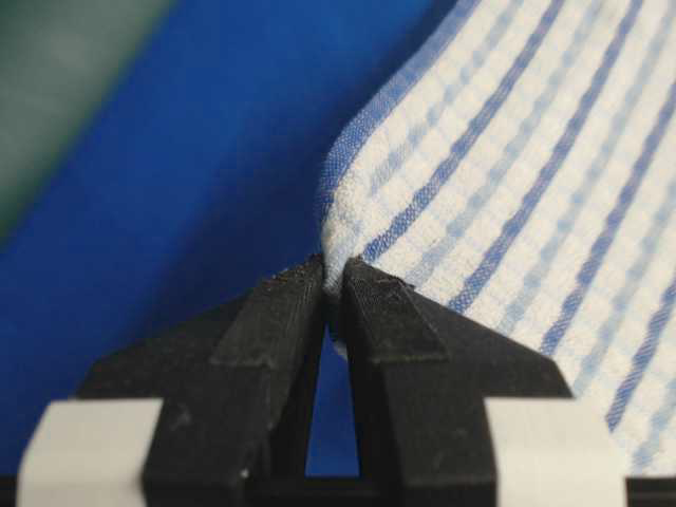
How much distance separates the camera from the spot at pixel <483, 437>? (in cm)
7.6 cm

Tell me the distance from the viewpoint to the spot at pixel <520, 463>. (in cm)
7.2 cm

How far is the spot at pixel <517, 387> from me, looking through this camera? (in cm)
8.7 cm

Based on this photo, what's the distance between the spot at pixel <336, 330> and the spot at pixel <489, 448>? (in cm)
8.3 cm

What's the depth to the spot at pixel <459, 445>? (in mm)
76 mm

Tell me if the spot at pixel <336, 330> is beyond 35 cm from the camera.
no

